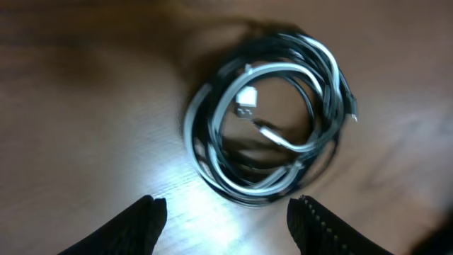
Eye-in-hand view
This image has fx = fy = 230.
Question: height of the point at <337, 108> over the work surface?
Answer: 0.016 m

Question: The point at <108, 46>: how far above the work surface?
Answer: 0.000 m

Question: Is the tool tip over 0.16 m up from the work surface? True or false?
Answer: false

